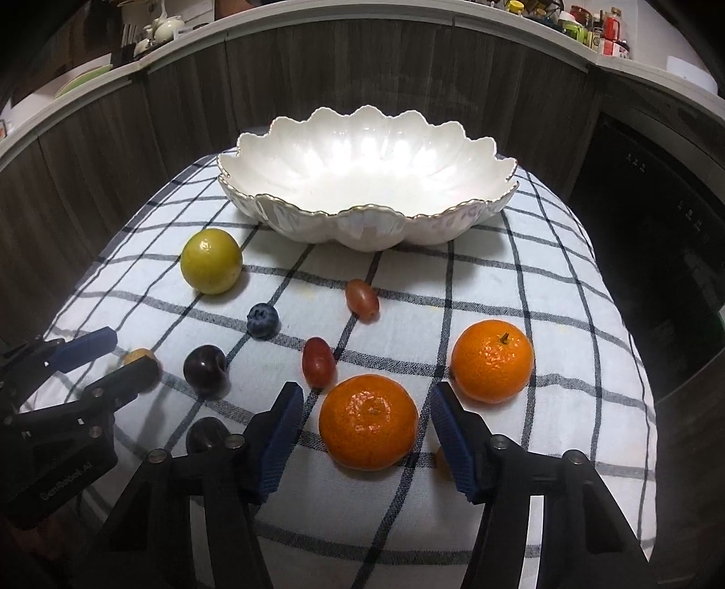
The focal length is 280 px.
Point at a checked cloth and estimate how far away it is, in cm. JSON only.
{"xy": [333, 528], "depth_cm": 10.1}
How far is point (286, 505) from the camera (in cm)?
10.7
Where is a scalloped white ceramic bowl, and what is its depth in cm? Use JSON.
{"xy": [368, 181], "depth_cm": 29.1}
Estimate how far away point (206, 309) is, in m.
0.182
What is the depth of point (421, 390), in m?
0.148
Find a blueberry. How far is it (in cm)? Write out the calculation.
Pixel: (263, 320)
Opposite edges: (263, 302), (263, 339)
Size in the image = 339 - 302 = 37 px
True size ~ 2.3 cm
Distance = focal length * true size / size in the image = 280 * 2.3 / 37 = 17.4 cm
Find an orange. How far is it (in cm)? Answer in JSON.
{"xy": [368, 416], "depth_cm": 10.7}
